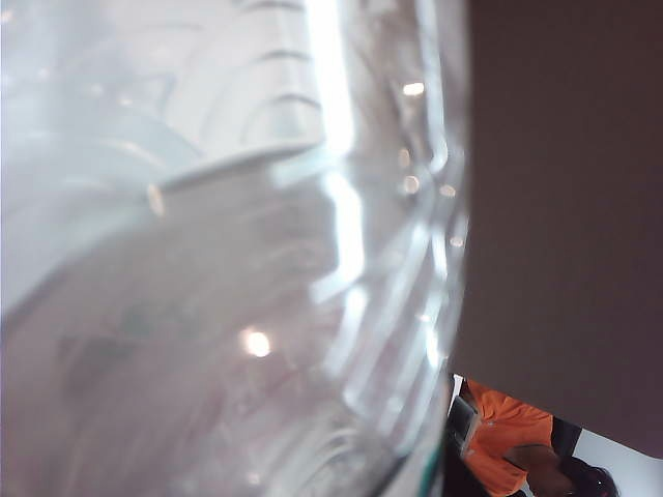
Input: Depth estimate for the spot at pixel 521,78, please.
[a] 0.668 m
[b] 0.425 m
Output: b
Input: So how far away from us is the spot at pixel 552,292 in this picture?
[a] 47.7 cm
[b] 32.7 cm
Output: a
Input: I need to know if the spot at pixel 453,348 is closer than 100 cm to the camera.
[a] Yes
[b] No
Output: a
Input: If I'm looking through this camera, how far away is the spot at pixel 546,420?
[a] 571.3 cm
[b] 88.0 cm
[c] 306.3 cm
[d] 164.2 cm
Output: d
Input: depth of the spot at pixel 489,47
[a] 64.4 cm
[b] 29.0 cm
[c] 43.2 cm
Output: c
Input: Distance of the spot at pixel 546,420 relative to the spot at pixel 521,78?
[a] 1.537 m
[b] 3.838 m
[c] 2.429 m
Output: a
